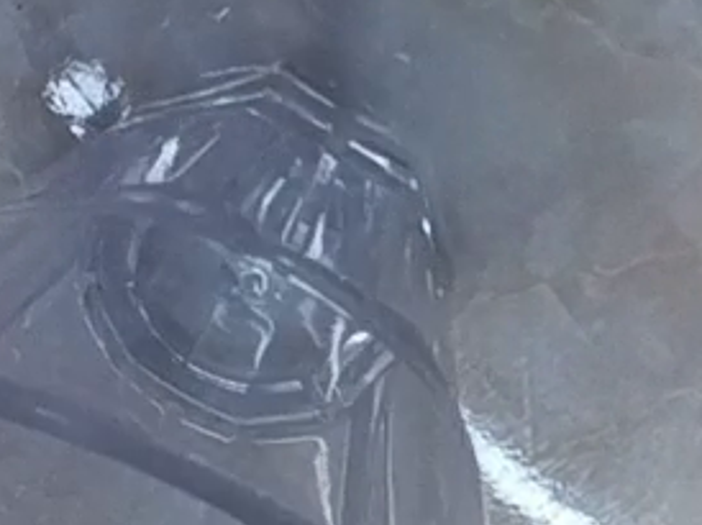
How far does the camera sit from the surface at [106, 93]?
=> 14 centimetres
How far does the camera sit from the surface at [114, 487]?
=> 18 centimetres
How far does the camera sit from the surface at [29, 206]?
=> 15 centimetres
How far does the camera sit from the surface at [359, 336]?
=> 16 centimetres
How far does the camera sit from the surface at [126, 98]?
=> 14 centimetres
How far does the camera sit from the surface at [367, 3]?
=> 13 centimetres
